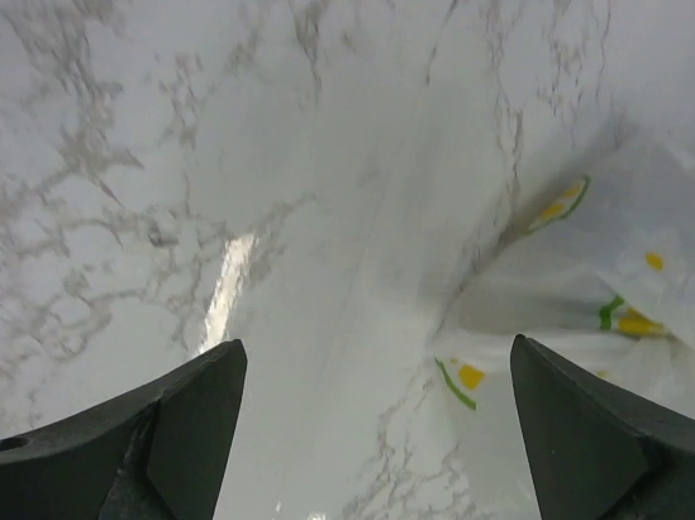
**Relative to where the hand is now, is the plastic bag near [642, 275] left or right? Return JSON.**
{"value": "right"}

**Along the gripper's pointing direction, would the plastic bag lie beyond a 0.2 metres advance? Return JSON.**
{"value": false}

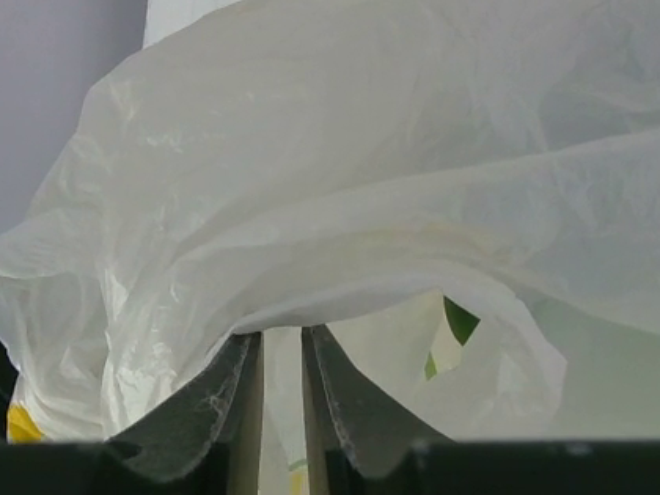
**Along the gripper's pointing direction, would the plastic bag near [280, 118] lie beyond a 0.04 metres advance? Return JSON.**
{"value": true}

